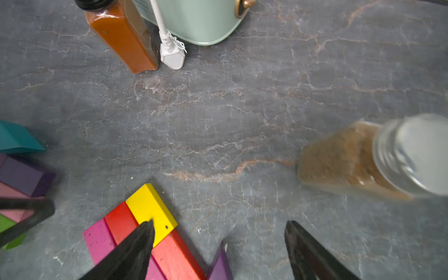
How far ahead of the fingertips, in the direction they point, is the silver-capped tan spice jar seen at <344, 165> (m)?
0.034 m

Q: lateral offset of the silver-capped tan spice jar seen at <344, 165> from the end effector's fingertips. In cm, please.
right 9.2 cm

